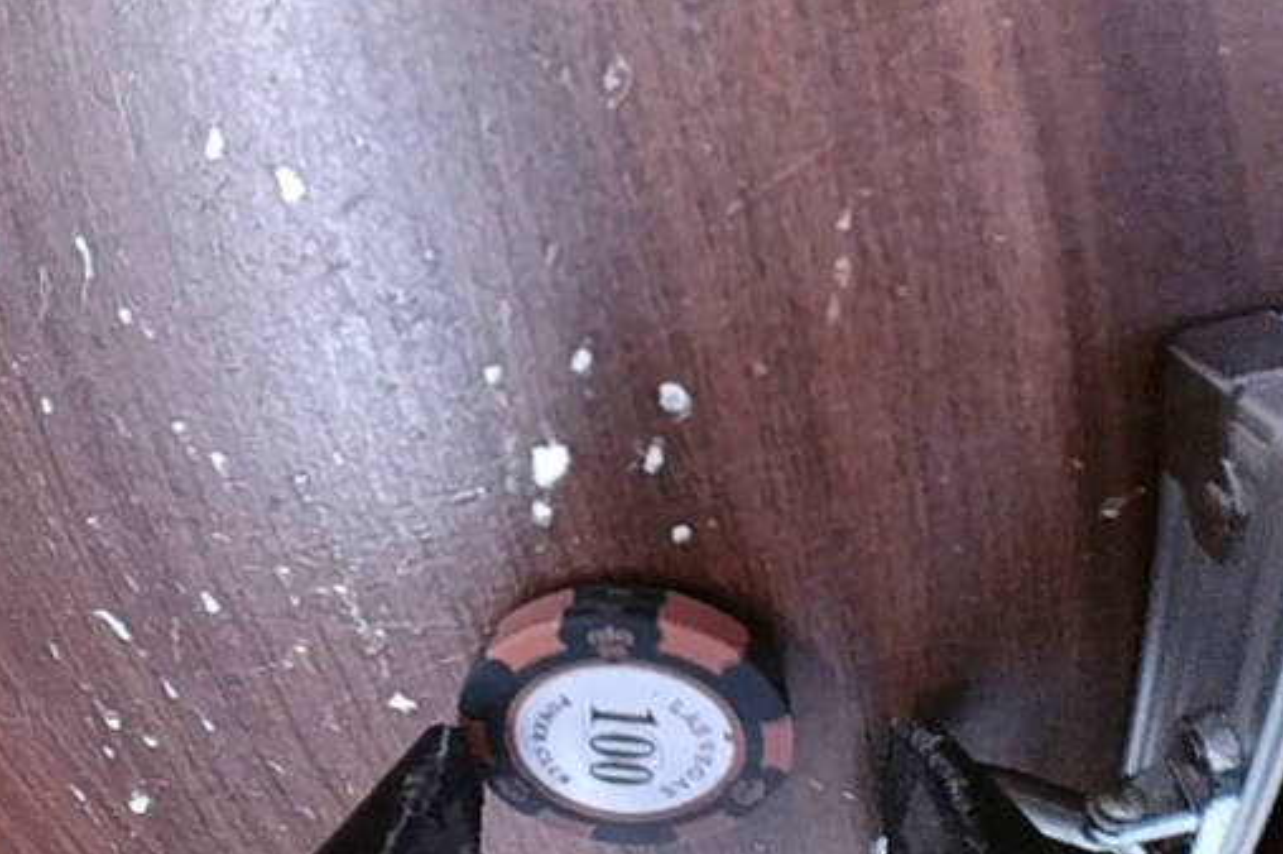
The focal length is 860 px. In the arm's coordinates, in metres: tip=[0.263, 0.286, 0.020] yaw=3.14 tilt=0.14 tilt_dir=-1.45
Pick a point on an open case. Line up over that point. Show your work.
Open case: at (1261, 516)
Where the gripper would land: (683, 766)
Gap right in the image ≈ 0.054 m
Gap up in the image ≈ 0.040 m
Image right, in the arm's axes = (cos(yaw), sin(yaw)) = (cos(3.14), sin(3.14)) = (-1.000, 0.002)
Image up, in the arm's axes = (-sin(yaw), cos(yaw)) = (-0.002, -1.000)
Move = gap right · image right + gap up · image up = 0.054 · (-1.000, 0.002) + 0.040 · (-0.002, -1.000) = (-0.054, -0.040) m
Target = tip + move = (0.263, 0.286) + (-0.054, -0.040) = (0.209, 0.246) m
Distance to move = √((-0.054)² + (-0.040)²) = 0.067 m
Lined up to begin with (within 0.02 m)? 0.067 ≥ 0.02, so no
